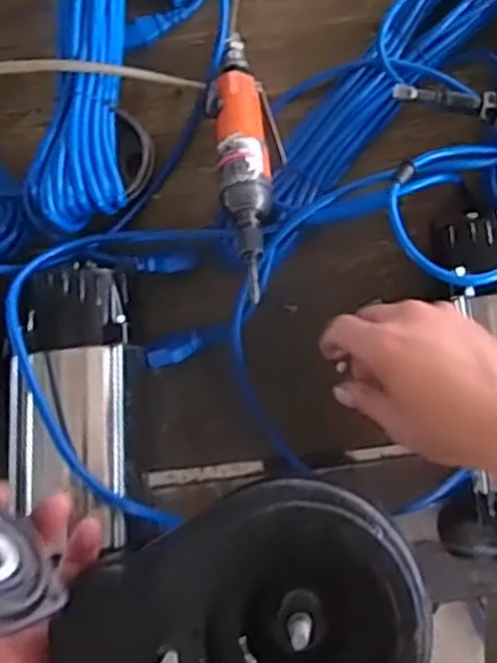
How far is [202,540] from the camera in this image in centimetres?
37.9

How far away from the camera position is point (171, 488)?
2.067 ft

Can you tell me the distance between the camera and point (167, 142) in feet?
2.13

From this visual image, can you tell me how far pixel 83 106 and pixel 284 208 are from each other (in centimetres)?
17.9

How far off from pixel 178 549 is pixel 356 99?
1.240ft

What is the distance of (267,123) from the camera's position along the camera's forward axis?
59.5 centimetres

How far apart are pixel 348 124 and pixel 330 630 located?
1.207 ft

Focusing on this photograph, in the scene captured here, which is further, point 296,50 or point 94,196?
point 296,50

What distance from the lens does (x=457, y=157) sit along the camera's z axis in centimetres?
55.5

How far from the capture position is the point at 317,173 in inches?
23.34

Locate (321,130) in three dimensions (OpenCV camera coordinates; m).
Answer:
(0.060, -0.167, 0.590)

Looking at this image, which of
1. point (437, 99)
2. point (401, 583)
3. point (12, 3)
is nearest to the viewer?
point (401, 583)

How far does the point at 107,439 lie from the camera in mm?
560

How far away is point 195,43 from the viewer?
2.162ft

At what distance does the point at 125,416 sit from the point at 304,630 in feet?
0.80

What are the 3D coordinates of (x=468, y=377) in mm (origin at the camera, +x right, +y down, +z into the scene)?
(115, 23, 384)

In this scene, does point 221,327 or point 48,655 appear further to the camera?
point 221,327

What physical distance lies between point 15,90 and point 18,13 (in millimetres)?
80

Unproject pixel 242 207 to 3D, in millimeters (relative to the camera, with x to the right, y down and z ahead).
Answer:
(-5, -94, 551)

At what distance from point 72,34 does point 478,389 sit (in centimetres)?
43.5

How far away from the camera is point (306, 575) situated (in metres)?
0.42

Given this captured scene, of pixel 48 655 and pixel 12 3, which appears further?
pixel 12 3

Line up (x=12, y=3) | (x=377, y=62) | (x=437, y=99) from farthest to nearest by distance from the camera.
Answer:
(x=12, y=3) → (x=377, y=62) → (x=437, y=99)
